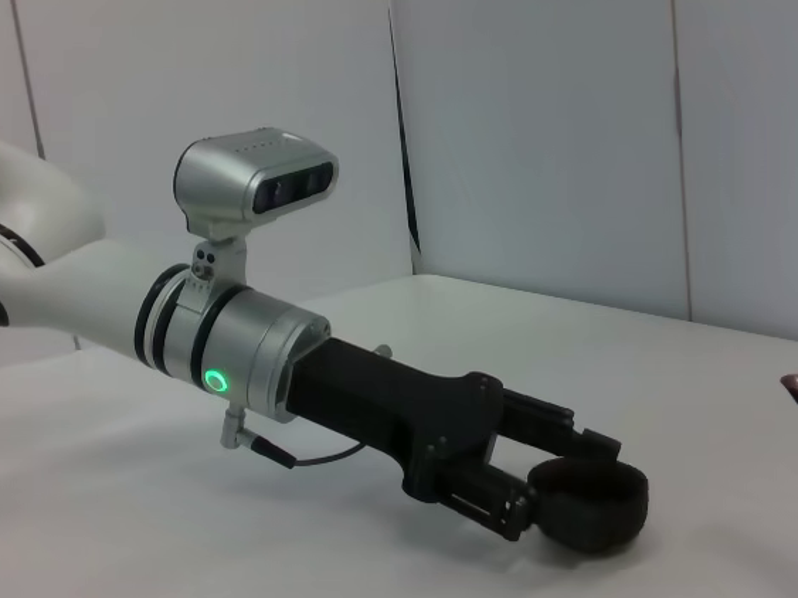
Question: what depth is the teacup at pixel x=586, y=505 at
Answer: Depth: 14.3in.

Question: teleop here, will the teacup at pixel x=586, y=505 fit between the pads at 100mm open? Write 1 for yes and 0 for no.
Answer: 1

